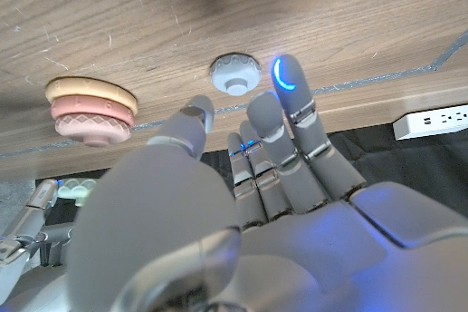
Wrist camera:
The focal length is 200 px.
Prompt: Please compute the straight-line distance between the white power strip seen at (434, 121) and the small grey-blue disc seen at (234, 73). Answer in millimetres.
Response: 485 millimetres

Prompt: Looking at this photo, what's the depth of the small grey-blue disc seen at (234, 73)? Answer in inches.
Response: 8.7 inches

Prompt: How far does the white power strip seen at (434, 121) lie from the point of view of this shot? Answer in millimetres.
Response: 455 millimetres

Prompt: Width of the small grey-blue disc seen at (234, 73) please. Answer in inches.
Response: 2.3 inches

